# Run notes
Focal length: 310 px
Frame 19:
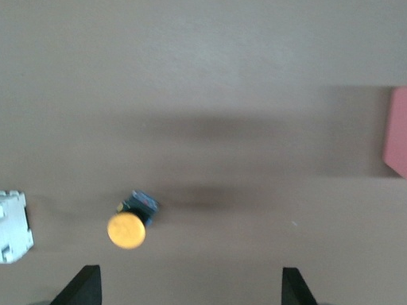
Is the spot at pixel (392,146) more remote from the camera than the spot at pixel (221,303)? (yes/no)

No.

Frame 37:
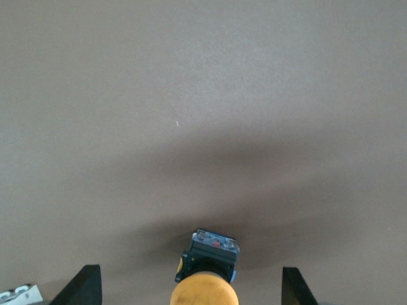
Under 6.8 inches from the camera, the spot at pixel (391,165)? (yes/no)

No.

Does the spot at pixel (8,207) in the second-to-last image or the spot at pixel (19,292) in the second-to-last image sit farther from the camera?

The spot at pixel (19,292) in the second-to-last image.

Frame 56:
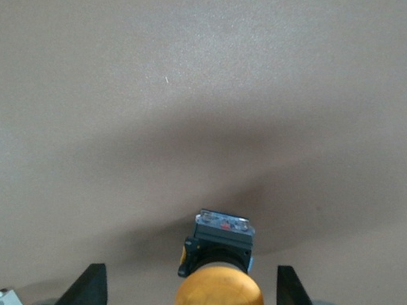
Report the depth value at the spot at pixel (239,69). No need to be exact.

7 inches.

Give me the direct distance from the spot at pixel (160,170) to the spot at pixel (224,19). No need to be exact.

4 inches.

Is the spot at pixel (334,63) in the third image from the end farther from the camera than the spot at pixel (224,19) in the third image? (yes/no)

Yes.

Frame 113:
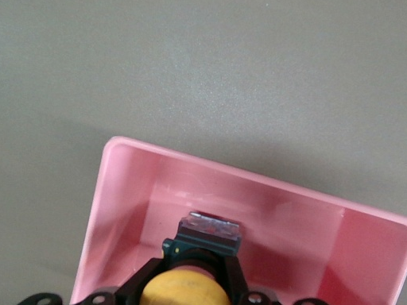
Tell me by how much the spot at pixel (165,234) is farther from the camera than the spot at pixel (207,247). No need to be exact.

2 inches.

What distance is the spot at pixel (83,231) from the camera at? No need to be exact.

9 inches.

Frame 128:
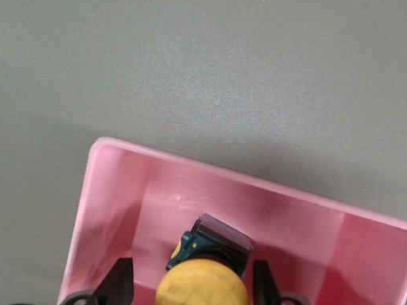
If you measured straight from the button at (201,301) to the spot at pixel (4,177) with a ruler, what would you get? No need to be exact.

7 inches.

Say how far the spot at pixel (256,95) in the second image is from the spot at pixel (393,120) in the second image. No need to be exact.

4 inches.

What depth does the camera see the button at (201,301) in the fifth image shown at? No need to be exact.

5 inches.

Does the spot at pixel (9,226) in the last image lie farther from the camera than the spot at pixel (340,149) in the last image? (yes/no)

Yes.

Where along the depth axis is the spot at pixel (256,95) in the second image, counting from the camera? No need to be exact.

9 inches.

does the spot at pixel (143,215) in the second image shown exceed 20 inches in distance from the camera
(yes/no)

No.

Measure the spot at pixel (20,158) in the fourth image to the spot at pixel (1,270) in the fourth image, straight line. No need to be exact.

3 inches.

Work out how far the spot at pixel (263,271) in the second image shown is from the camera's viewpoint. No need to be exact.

10 inches.

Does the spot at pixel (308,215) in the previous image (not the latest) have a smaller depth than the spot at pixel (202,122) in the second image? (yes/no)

Yes.

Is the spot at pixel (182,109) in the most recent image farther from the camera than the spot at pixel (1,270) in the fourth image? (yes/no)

No.

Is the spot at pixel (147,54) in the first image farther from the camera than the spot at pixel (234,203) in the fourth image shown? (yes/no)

Yes.

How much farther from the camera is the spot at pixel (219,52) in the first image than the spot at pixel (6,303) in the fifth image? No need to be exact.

5 inches.

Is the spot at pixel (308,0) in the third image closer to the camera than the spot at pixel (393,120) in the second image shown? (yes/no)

Yes.

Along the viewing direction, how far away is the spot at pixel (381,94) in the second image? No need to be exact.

9 inches.

